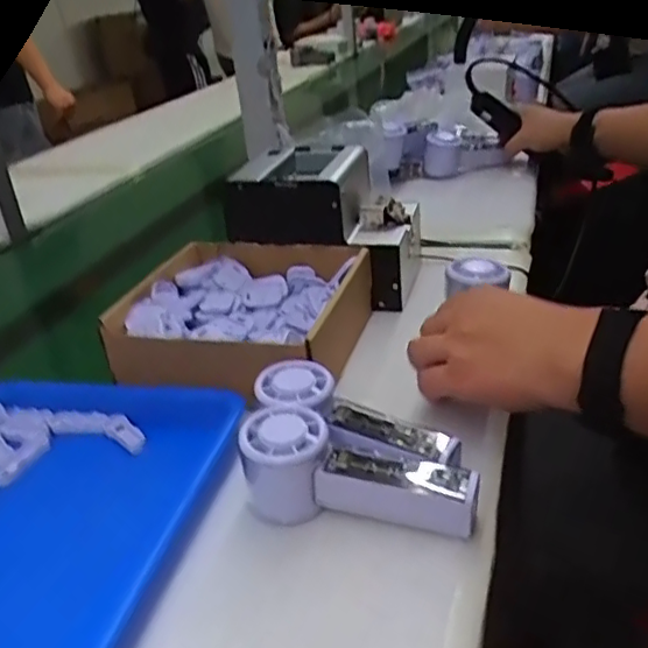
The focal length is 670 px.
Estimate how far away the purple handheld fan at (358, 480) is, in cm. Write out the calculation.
Endpoints: (241, 460), (479, 479)
Actual span ≈ 15.5 cm
Span in the image = sqrt((479 - 241)^2 + (479 - 460)^2) = 239 px
Distance from the camera = focal length * actual span / span in the image = 670 * 15.5 / 239 = 43.5 cm
